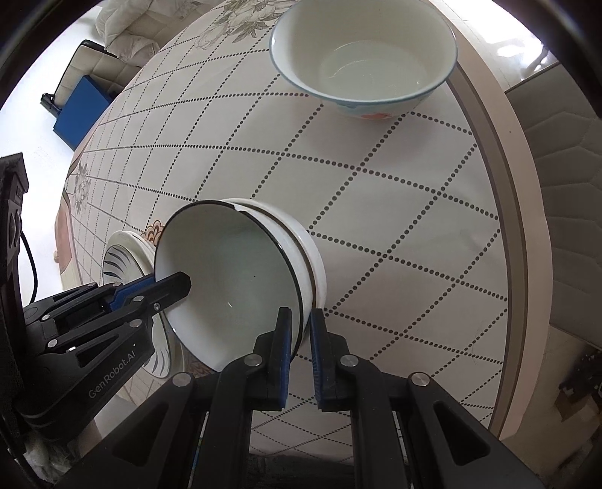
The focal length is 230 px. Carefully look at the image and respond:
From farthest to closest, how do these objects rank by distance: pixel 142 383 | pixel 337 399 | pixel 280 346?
pixel 142 383 → pixel 280 346 → pixel 337 399

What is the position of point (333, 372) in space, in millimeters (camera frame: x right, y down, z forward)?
(13, 43, 76)

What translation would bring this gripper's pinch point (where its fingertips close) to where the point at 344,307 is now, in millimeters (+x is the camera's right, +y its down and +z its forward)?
(36, 6, 53)

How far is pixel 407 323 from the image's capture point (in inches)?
6.53

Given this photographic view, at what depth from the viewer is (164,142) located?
22.3 cm

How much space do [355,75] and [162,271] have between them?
214mm

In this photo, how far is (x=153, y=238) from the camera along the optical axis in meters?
0.252

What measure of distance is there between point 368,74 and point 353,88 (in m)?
0.020

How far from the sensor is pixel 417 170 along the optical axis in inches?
5.69

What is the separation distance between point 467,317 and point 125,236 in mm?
344

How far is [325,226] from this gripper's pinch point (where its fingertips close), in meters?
0.078

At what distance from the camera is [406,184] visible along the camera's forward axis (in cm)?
15.0

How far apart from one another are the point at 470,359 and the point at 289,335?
174 millimetres

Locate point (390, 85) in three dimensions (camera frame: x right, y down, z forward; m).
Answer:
(0.072, -0.135, 0.136)

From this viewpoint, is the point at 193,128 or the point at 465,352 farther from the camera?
the point at 193,128

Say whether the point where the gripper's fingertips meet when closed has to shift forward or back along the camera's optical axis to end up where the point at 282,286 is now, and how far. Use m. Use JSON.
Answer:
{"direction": "forward", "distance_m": 0.023}

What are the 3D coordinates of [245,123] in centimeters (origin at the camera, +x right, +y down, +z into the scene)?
(-4.9, -12.1, 18.4)

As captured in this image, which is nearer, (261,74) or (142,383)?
(261,74)

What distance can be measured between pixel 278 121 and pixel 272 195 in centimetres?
6.5

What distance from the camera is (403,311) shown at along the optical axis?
166 mm

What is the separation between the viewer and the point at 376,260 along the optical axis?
167mm

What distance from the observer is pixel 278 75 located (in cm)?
16.5

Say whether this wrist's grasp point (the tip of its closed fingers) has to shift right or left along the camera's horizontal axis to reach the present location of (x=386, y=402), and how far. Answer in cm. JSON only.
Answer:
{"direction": "right", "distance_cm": 2.5}

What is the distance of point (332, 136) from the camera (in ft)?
0.530

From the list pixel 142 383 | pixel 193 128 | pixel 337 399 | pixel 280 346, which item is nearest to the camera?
pixel 337 399

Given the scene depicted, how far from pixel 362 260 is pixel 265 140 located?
129 millimetres
